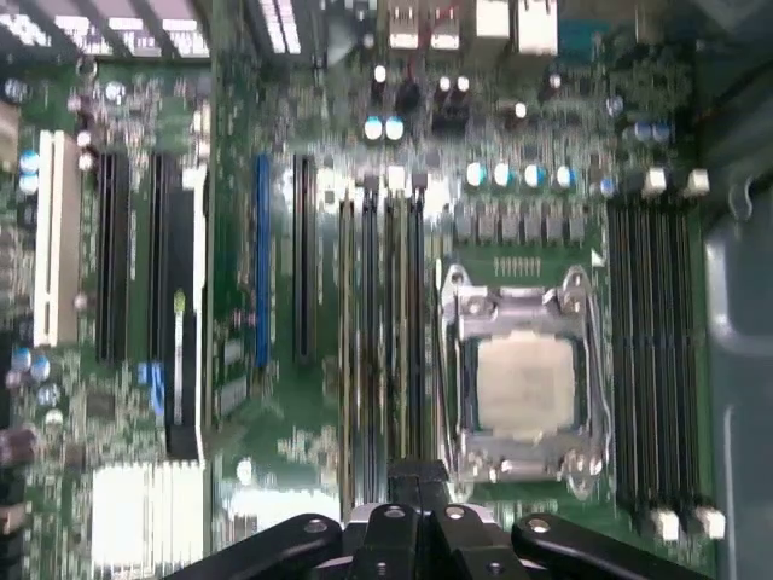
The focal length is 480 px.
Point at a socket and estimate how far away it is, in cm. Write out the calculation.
Location: (523, 384)
Endpoints: (456, 387), (602, 375)
Apparent size = √((602 - 456)² + (387 - 375)²) = 146 px
True size ≈ 6.7 cm
Distance = focal length × true size / apparent size = 480 × 6.7 / 146 = 22.0 cm
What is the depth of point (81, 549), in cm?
19.8
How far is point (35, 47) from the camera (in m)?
0.199
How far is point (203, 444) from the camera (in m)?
0.141
